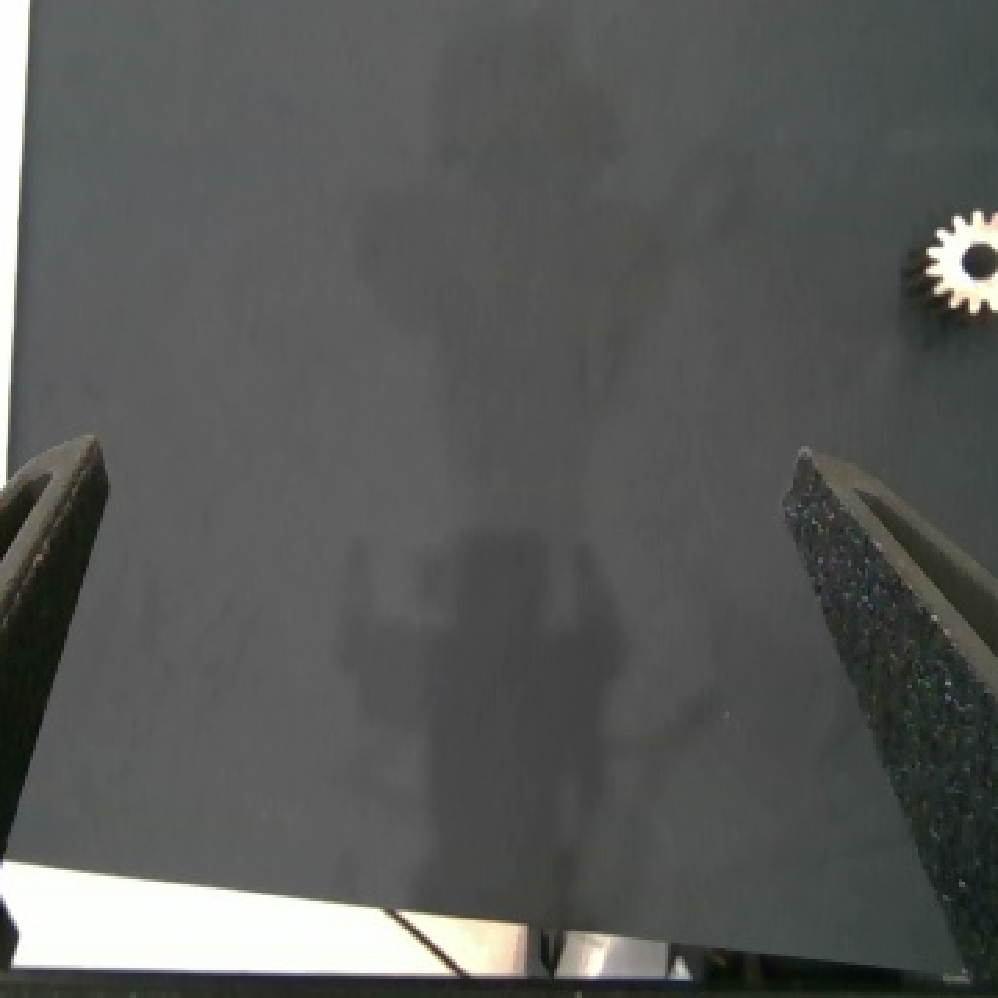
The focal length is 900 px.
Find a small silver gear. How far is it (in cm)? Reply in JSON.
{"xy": [985, 261], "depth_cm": 37.5}
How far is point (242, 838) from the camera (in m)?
0.44
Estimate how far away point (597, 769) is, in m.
0.41
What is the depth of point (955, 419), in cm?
39.3
